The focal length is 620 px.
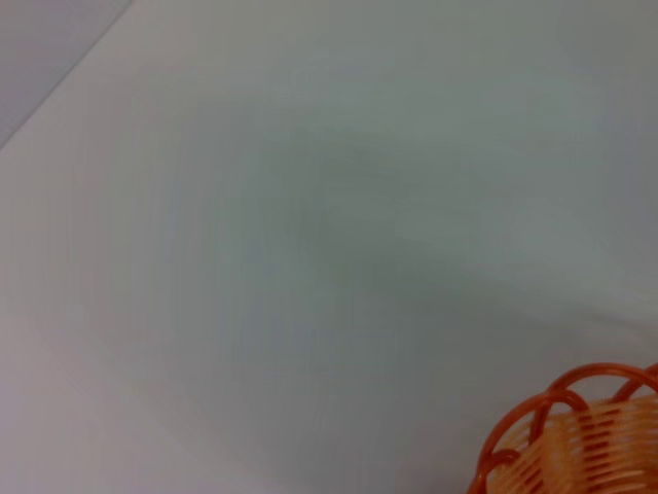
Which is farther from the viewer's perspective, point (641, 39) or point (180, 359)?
point (641, 39)

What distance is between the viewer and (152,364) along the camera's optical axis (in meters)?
0.253

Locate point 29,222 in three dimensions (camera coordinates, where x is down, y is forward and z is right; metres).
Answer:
(-0.013, 0.299, -0.138)

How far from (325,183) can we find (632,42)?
16.5 centimetres

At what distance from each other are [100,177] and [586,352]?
9.06 inches

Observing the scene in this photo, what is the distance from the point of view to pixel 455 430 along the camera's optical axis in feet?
0.738

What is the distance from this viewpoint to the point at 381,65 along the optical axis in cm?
31.9

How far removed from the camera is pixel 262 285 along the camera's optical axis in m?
0.265

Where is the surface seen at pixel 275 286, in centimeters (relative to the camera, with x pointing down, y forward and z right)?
(1.5, 26.4, -2.0)

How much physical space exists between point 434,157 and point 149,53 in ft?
0.562

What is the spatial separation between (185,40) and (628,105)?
0.228 m

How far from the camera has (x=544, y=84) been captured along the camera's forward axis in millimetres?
299

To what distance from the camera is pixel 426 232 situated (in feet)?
0.876

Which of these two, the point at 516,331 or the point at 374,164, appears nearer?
the point at 516,331

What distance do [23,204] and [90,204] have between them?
3.5cm

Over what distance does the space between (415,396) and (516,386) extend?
3.7 cm

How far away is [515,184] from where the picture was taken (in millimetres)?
273

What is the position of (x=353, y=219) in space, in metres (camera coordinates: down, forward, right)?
(-0.013, 0.275, 0.014)

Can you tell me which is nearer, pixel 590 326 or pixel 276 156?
pixel 590 326

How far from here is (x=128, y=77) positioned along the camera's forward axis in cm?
34.0

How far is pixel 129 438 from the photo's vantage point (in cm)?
23.9
